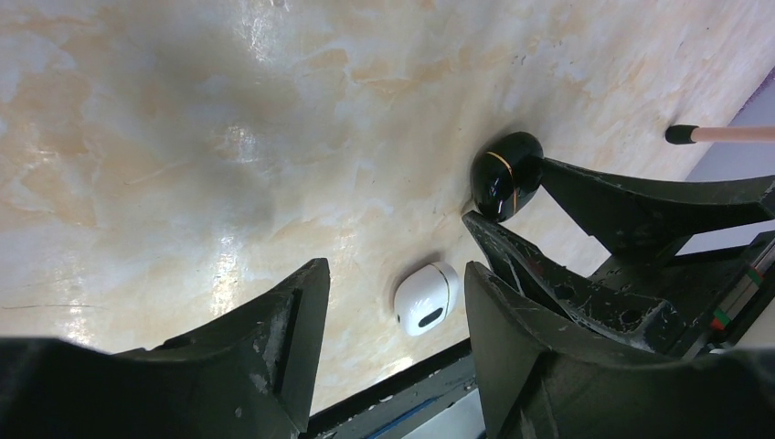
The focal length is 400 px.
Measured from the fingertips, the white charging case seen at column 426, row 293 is 0.09 m away.
